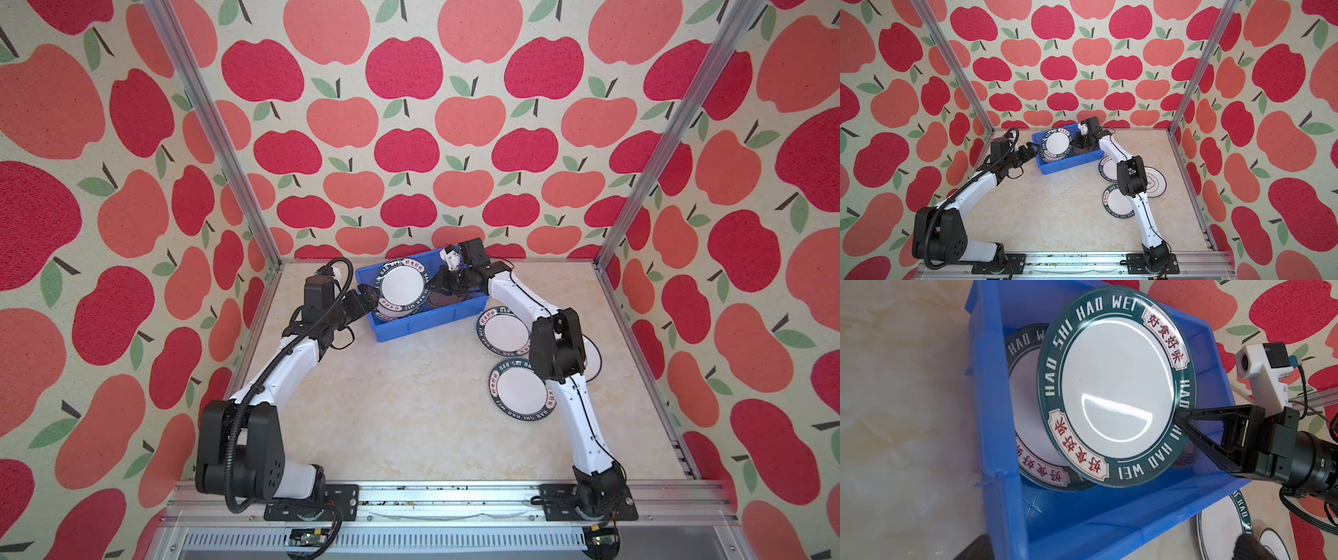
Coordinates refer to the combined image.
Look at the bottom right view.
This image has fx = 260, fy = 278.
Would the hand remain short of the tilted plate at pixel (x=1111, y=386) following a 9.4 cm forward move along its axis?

Yes.

